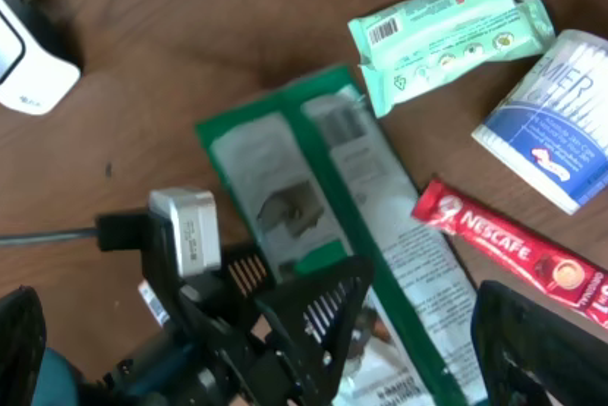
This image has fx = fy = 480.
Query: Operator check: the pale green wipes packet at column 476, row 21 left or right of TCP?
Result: right
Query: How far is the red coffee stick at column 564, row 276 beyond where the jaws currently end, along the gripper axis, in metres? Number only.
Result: 0.178
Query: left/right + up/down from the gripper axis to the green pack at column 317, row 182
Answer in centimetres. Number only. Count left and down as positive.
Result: -5.3, 11.1
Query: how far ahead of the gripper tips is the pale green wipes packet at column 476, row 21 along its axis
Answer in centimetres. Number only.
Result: 26.4
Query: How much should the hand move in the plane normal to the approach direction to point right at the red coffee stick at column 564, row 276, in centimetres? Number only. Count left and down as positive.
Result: -20.7, 13.2
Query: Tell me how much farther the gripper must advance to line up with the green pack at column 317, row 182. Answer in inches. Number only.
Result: 10.6
